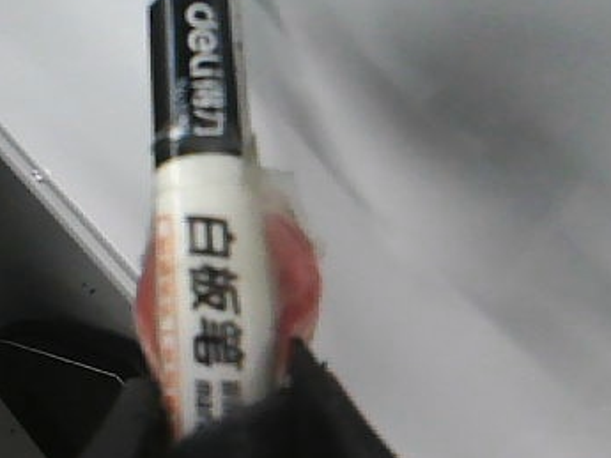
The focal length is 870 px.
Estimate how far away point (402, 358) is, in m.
0.204
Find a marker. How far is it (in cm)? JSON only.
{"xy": [216, 305], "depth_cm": 11.7}
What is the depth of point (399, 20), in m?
0.149
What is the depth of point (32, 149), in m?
0.307
